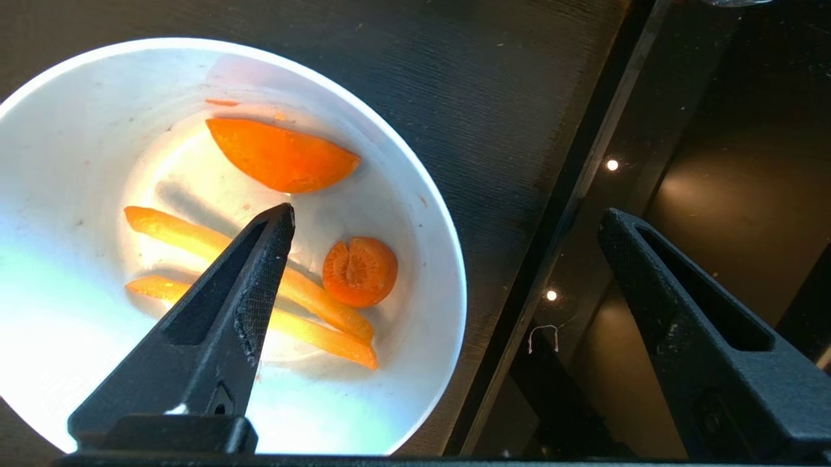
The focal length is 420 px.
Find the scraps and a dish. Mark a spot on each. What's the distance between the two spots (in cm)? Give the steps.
Scraps: at (280, 152), depth ≈ 12.9 cm
Dish: at (78, 161), depth ≈ 11.2 cm
Gap across the image ≈ 5.0 cm
Depth gap = 12.9 − 11.2 = 1.7 cm
Total distance = √(gap across the image² + depth gap²) = √(5.0² + 1.7²) = 5.3 cm
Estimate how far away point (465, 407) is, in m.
0.161
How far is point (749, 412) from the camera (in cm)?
6.8
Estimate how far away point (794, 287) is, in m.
0.159
